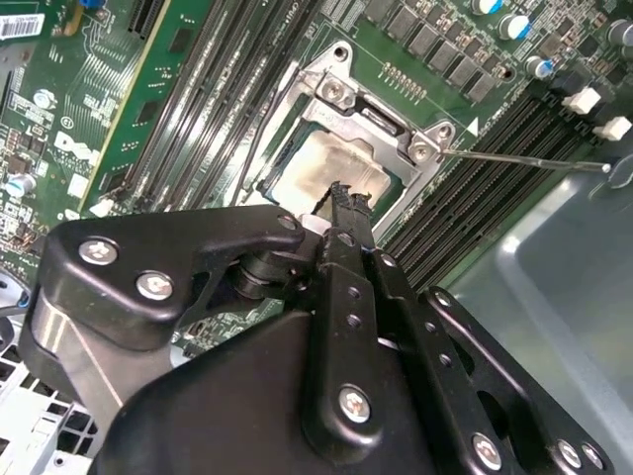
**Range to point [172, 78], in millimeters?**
150 millimeters.

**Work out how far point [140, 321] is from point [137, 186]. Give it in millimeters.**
131 millimeters.

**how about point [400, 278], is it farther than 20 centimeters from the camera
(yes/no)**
No.

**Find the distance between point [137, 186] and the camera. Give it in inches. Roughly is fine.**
7 inches.

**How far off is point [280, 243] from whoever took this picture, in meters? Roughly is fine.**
0.11 meters.

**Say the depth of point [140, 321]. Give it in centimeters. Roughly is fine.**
6 centimeters.

